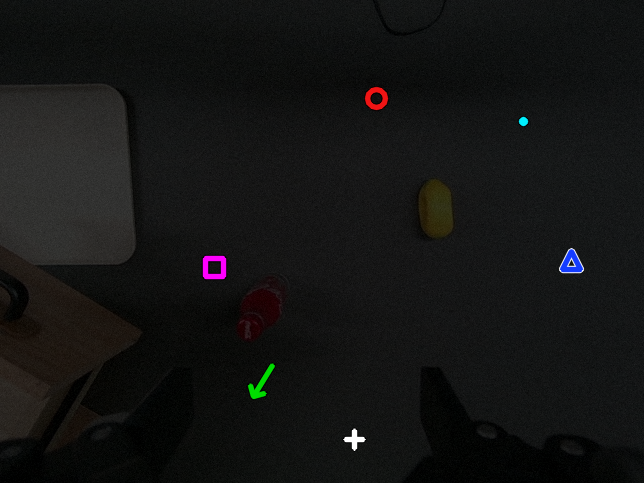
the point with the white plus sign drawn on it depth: 25.2 inches
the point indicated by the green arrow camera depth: 24.9 inches
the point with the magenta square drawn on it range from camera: 23.9 inches
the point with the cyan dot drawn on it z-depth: 22.6 inches
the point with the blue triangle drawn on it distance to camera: 23.6 inches
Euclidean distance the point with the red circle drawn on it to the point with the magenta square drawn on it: 14.0 inches
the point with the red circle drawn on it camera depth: 22.5 inches
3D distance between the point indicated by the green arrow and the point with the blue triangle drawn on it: 21.7 inches
